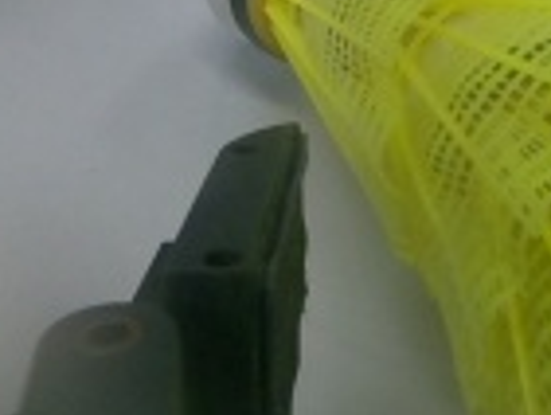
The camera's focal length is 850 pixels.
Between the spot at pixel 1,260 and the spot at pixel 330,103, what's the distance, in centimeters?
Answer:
Somewhere around 6.6 centimeters.
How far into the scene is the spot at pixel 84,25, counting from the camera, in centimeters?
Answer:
Around 17.9 centimeters.
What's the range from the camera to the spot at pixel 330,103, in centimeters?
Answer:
That's 11.5 centimeters.
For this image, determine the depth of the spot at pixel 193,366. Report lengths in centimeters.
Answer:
7.5 centimeters.
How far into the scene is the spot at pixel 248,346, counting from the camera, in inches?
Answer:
I'd say 2.9 inches.
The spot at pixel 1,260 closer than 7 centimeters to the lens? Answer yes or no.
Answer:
no
